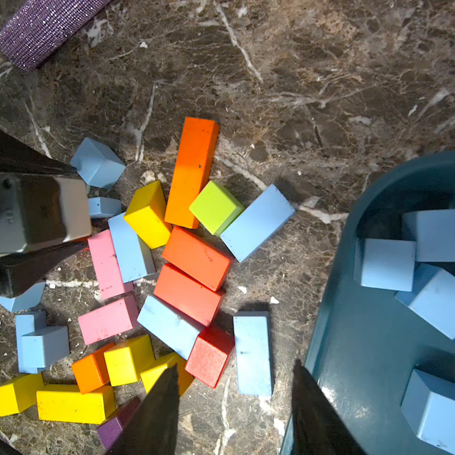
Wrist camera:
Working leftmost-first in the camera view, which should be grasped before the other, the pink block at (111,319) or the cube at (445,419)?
the pink block
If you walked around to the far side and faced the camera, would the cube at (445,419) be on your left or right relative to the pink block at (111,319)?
left
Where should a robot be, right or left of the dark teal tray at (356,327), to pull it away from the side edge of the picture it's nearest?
left
